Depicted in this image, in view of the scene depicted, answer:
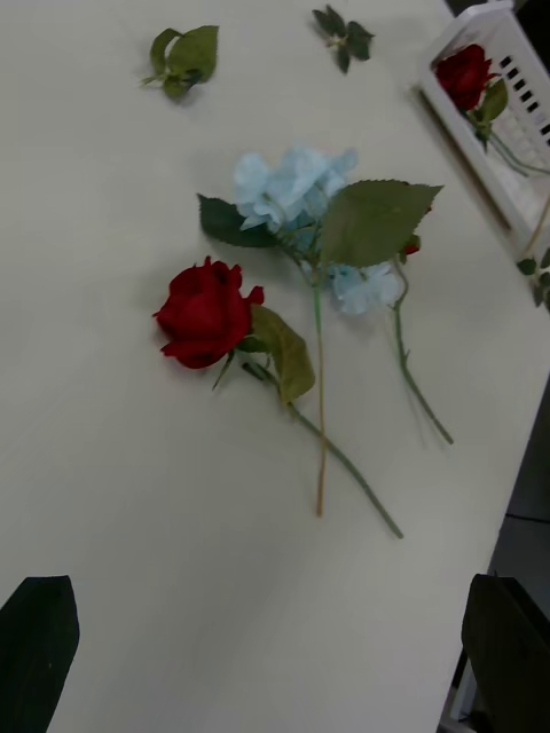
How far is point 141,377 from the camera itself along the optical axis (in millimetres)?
331

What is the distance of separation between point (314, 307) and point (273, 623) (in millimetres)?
283

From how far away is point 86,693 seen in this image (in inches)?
10.12

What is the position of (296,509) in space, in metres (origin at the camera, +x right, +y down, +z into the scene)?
(0.020, 0.118, 0.373)

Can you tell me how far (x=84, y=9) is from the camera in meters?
0.400

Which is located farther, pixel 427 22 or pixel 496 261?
pixel 427 22

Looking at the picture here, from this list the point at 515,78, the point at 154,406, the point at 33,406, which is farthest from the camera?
the point at 515,78

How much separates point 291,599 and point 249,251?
0.997ft

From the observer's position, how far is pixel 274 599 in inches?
13.34

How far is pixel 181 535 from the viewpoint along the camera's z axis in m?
0.314

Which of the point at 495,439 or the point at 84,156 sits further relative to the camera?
the point at 495,439

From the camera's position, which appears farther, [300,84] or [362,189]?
[300,84]

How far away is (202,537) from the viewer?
0.322 meters

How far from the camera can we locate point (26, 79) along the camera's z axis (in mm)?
348

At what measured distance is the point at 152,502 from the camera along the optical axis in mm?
310

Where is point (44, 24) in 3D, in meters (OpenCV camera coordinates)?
(-0.191, -0.287, 0.371)

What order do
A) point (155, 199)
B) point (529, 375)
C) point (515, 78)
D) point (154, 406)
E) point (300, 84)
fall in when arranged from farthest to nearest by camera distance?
point (515, 78), point (529, 375), point (300, 84), point (155, 199), point (154, 406)

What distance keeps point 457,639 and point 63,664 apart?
0.450m

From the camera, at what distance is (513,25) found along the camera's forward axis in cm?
80.7

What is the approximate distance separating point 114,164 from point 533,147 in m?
0.883

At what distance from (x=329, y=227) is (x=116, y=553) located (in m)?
0.294

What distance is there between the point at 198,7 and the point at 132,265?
346 mm

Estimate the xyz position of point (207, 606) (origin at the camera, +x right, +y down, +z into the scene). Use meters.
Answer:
(-0.045, 0.167, 0.310)
